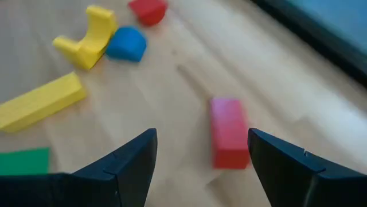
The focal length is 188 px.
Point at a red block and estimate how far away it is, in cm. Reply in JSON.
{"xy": [228, 133], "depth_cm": 14.7}
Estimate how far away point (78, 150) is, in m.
0.160
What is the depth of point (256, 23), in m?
0.231
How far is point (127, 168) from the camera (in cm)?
6.7
